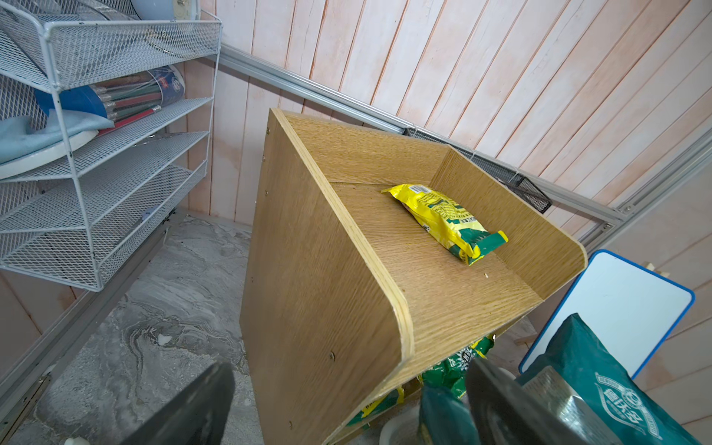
- Report the depth value at the point at <398, 210>. Use m. Just the number.
= 0.354
- The point at <420, 157> is how far from the camera (m)? Just the number.
= 0.392
- Report the depth value at the point at <81, 365>. Use m. Just the number.
= 0.374
- is the point at <462, 332> behind the point at <559, 110> depth-wise
= no
- How far does the camera sit from the point at <135, 97> (m)? Just the number.
= 0.360
